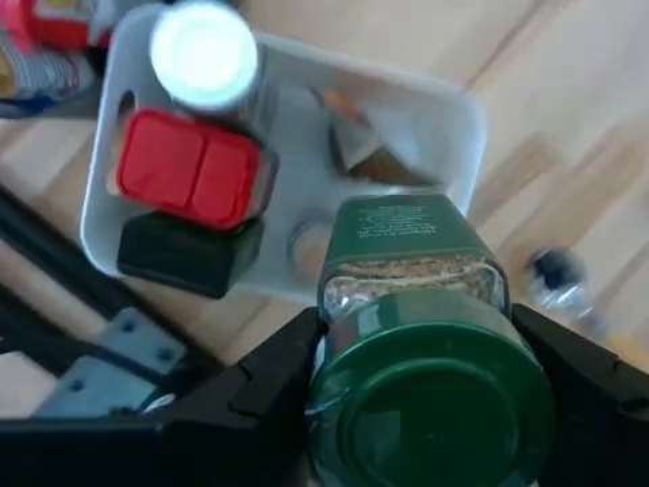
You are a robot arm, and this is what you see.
### For the red box located at [185, 163] and point [409, 213], how much farther from the camera is the first? In meters, please. Tell me briefly.
About 0.093 metres further away.

### For the white-capped jar located at [207, 56] and the green cap located at [422, 398], how much farther from the camera is the first? In meters, please. Tell me briefly.
About 0.124 metres further away.

### For point [11, 307] and point [311, 424], how much farther from the camera is the first? In meters, please. Tell me briefly.
About 0.243 metres further away.

